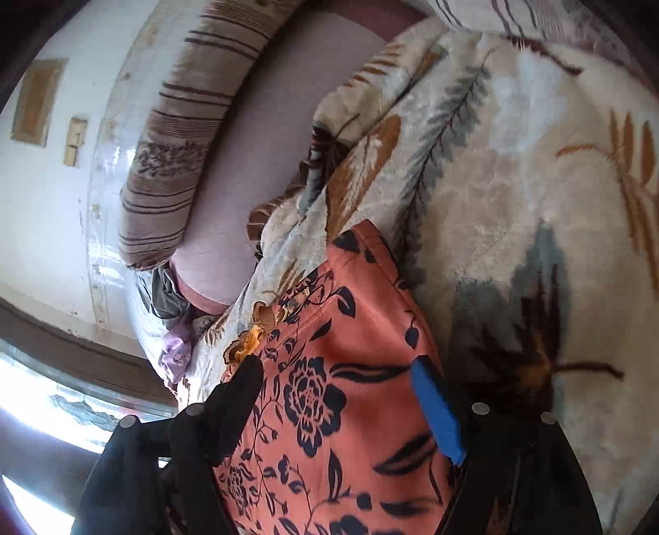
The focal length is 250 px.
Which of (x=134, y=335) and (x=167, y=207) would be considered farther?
(x=134, y=335)

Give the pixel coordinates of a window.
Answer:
[37,395]

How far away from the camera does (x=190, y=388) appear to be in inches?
26.97

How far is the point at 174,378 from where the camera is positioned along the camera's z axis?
2.051 feet

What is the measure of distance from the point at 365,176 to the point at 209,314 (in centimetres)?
56.0

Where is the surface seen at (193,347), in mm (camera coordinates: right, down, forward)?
(-413, 169, 647)

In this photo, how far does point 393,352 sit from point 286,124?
1.164 feet

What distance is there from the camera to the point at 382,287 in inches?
6.28

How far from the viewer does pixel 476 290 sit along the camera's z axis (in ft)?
0.425

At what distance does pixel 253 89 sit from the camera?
288 millimetres

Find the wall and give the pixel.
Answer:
(49, 198)

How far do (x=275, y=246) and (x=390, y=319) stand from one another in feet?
0.970

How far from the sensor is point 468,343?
0.127 metres

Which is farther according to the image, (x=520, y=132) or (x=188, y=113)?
(x=188, y=113)

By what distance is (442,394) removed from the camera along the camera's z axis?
8.3cm

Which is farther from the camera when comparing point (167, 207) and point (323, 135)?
point (167, 207)

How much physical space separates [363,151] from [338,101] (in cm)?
7.8

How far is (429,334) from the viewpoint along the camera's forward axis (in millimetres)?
128

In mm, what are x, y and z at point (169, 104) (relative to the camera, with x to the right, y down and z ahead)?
(-218, -246, 212)
